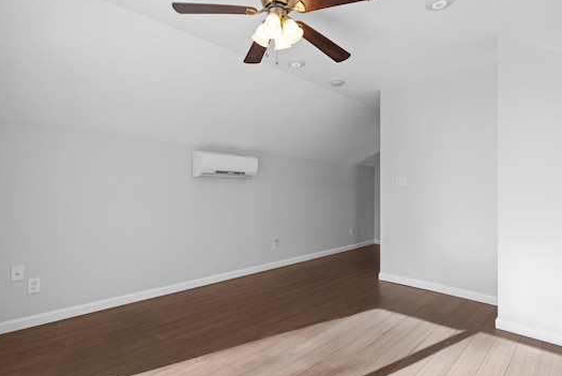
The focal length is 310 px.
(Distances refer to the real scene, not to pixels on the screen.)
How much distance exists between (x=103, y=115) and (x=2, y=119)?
731 millimetres

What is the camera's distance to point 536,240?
2385 mm

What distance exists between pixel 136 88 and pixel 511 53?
3.37 m

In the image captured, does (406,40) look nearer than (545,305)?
No

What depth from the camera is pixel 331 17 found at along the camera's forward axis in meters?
2.48

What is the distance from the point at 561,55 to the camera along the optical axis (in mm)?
2333

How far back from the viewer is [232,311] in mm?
3103

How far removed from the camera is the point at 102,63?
2.72 metres

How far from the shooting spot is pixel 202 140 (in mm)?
3984

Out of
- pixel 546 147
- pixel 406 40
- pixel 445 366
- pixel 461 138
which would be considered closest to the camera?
pixel 445 366

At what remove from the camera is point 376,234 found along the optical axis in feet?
23.1

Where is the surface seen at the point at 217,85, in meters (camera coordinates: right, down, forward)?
(-0.67, -1.09, 3.39)

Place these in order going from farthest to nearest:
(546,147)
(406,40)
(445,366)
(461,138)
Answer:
1. (461,138)
2. (406,40)
3. (546,147)
4. (445,366)

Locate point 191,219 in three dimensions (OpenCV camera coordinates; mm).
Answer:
(-1111, 392, 3914)

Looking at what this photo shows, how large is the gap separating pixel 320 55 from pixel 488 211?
2.41 meters

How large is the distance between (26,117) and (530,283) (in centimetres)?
449

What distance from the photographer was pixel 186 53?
2.94 meters

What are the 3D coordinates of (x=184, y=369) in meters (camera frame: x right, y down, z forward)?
(-0.64, 1.22, 2.08)

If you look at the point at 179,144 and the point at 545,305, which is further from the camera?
the point at 179,144

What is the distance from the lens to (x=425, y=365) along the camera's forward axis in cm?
203

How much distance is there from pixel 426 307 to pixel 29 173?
13.0 feet

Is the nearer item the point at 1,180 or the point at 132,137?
the point at 1,180

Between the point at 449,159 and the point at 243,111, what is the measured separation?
250 centimetres
